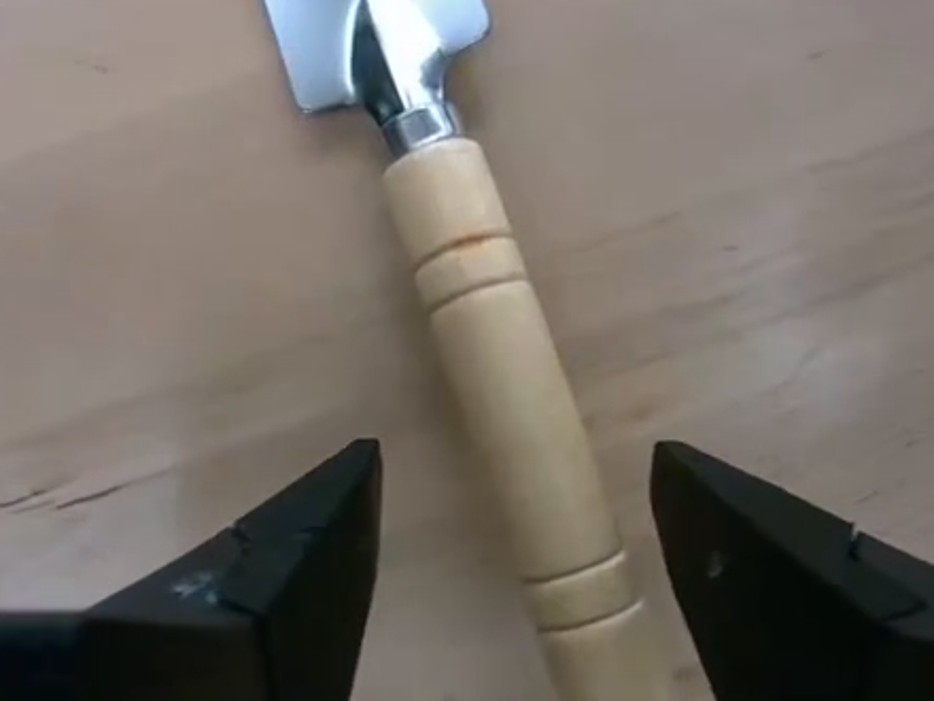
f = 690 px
<question>How far is it from the fingertips to the metal-bladed trowel seen at (480, 334)? Reply in plain English.</question>
<answer>That's about 2.4 cm.</answer>
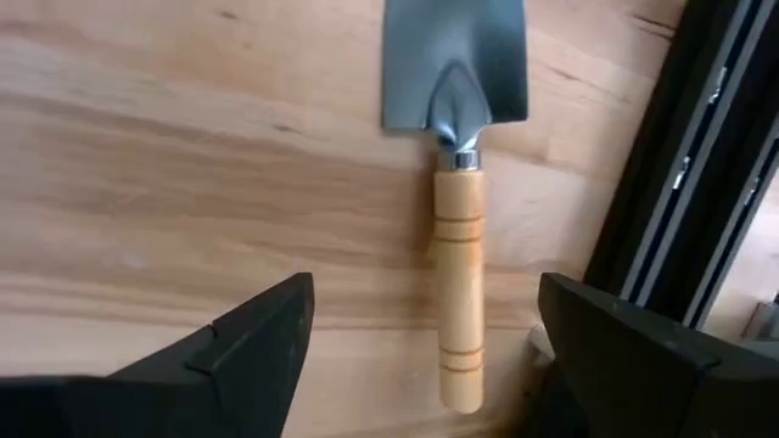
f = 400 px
<question>How far is it from the fingertips to the pale wooden handle seen at (459, 286)? Reply in plain English.</question>
<answer>That's about 3.1 cm.</answer>
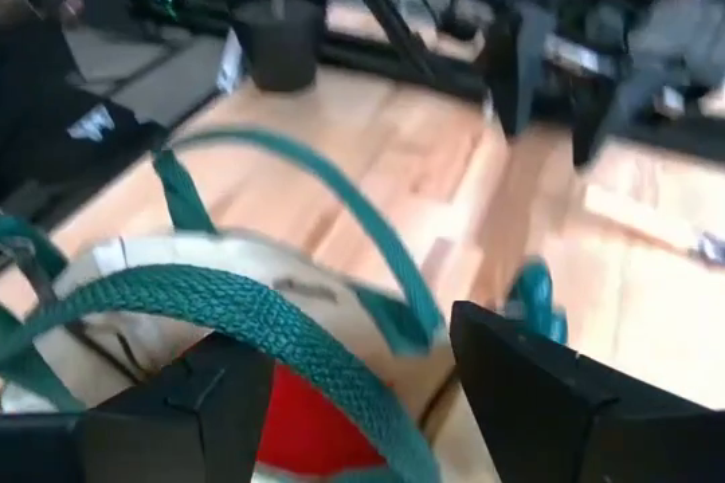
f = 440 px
<question>How far is it from the fingertips to the teal loop handle seen at (228, 315)? Reply in plain English.</question>
<answer>That's about 3.7 cm.</answer>
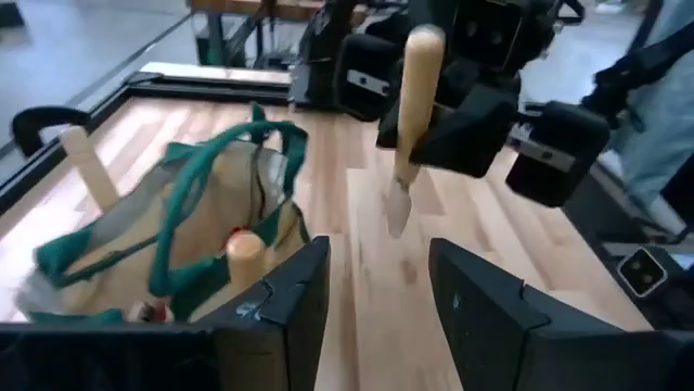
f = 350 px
<question>How far is it from the fingertips to the trowel seen at (410, 120)? Reply in plain English.</question>
<answer>That's about 10.2 cm.</answer>
